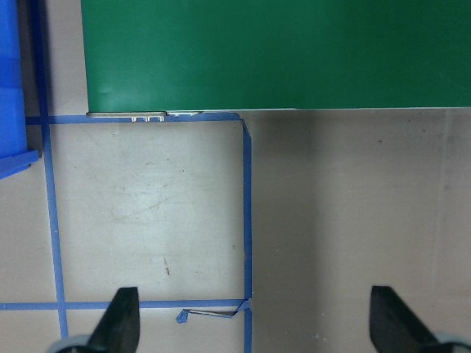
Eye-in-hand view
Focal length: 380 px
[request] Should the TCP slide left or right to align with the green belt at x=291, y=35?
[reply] right
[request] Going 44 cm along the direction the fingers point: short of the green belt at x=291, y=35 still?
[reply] no
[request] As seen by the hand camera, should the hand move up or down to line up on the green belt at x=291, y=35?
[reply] up
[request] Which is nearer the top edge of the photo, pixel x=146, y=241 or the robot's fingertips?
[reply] pixel x=146, y=241
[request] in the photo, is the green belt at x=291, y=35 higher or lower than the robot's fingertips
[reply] higher
